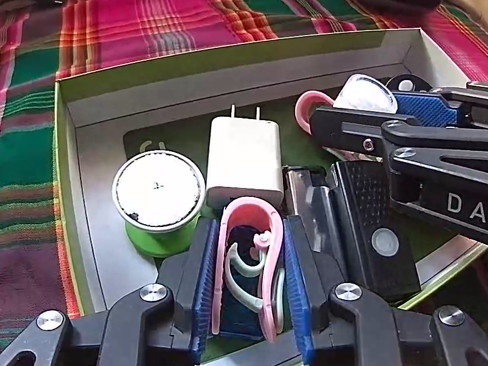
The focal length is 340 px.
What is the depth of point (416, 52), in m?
0.229
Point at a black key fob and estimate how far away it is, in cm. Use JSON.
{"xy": [375, 228], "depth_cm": 13.1}
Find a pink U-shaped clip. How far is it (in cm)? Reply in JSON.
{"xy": [250, 204], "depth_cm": 11.7}
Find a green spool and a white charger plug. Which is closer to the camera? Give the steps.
Green spool: pixel (158, 195), depth ≈ 11.7 cm
White charger plug: pixel (244, 162), depth ≈ 14.6 cm
Comparison: 11.7 < 14.6
Closer: green spool
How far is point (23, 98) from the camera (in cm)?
17.9
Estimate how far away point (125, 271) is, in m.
0.128
